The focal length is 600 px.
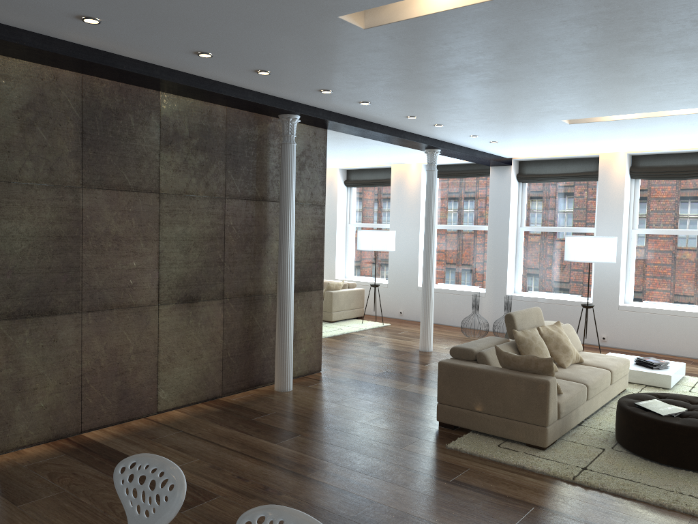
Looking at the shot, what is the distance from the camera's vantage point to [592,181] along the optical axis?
32.3 ft

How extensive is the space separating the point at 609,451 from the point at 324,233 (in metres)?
3.84

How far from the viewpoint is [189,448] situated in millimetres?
4688

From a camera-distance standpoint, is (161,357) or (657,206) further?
(657,206)

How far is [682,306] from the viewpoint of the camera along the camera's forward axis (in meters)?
9.08

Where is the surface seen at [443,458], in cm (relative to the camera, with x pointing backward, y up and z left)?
(-461, -150, -72)

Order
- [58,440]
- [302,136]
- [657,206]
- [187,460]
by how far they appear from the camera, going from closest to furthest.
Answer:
[187,460] → [58,440] → [302,136] → [657,206]

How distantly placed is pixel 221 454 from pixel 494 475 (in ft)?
6.63

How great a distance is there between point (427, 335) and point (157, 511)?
676cm

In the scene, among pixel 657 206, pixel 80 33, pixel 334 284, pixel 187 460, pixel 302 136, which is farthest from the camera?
pixel 334 284

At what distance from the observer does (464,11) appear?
347 centimetres

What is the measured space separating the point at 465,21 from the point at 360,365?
496cm

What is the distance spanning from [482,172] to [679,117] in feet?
15.4

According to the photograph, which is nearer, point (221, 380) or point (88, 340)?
point (88, 340)

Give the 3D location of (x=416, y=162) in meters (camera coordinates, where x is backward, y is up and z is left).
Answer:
(-11.22, 1.84, -1.25)

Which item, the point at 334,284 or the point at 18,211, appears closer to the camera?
the point at 18,211

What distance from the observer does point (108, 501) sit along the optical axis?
376 centimetres

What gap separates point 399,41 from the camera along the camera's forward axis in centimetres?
407

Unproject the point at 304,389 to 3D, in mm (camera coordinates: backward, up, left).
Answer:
(-6480, -1370, 479)

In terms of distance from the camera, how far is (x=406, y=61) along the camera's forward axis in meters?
4.54

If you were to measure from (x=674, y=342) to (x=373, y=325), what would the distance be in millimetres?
4750

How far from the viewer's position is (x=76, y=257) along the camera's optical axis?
483cm

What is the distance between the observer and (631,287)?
952cm
